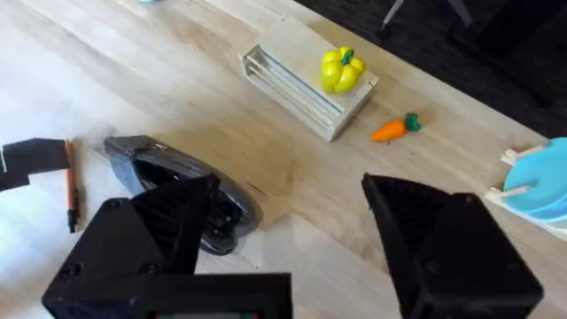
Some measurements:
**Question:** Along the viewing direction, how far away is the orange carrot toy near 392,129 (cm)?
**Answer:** Approximately 49.2 centimetres.

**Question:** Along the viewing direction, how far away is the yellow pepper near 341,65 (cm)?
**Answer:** Approximately 42.8 centimetres.

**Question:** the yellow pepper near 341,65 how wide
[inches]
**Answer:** Looks like 2.2 inches.

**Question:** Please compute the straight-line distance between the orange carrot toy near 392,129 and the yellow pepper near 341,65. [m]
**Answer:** The distance is about 0.136 metres.

